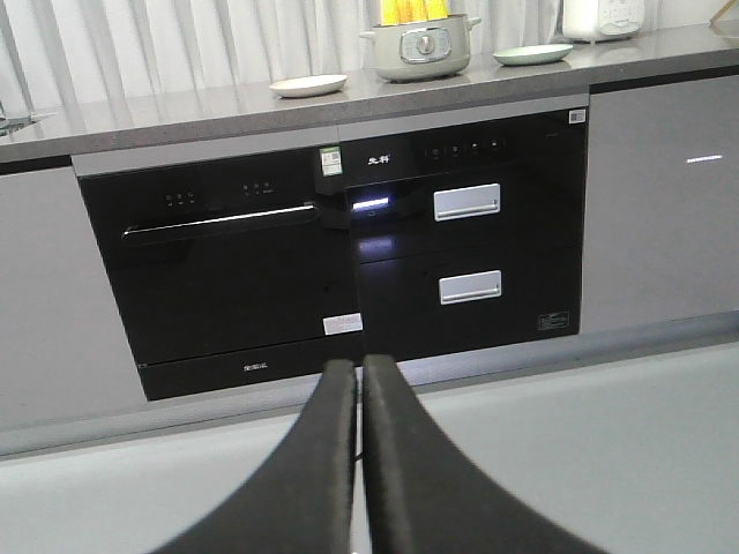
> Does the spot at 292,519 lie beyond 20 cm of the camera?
No
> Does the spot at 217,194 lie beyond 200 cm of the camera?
No
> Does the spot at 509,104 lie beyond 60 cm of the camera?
Yes
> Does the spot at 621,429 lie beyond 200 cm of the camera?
No
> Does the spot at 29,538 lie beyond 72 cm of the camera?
Yes
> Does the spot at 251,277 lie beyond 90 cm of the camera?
Yes
